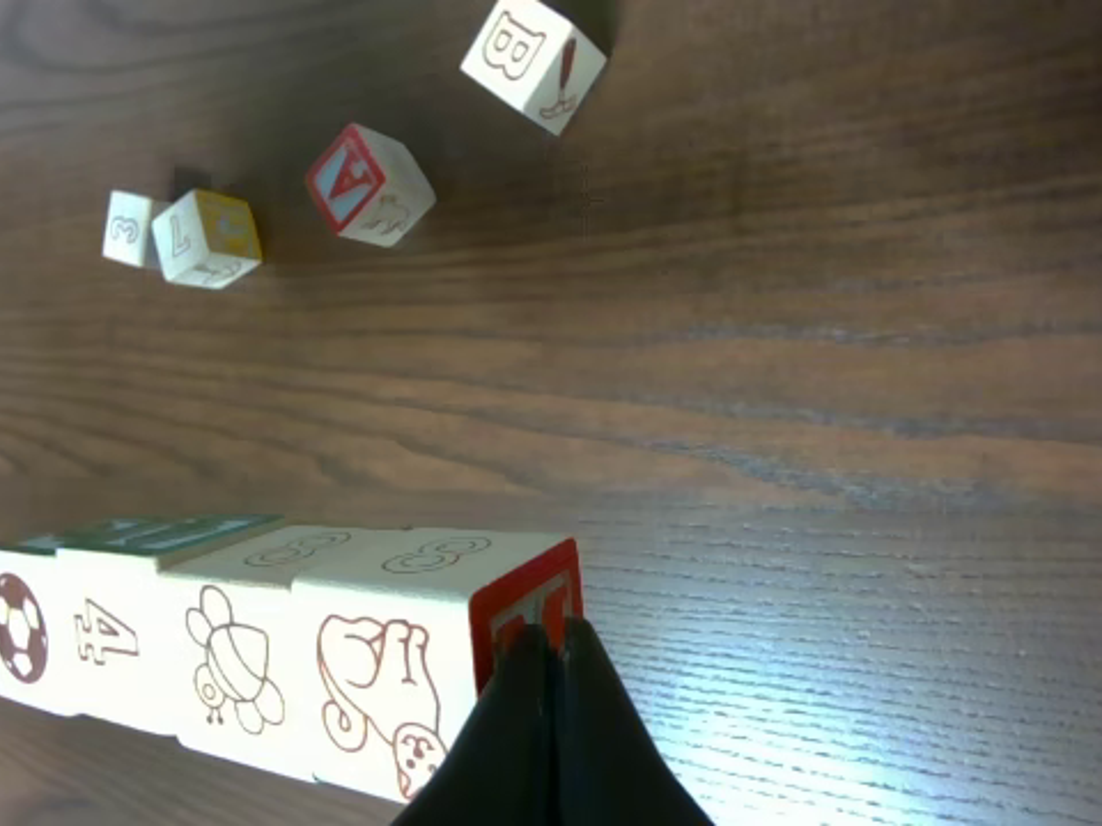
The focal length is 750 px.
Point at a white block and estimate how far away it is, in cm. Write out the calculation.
Pixel: (370, 191)
Edge pixels: (329, 149), (408, 228)
Size in pixels = √((408 − 329)² + (228 − 149)²) = 112 px
Physical size ≈ 4.0 cm
Depth = focal length × physical size ÷ size in pixels = 750 × 4.0 ÷ 112 = 26.8 cm
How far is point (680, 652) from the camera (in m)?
0.245
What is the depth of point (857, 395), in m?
0.217
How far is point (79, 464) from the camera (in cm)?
40.2
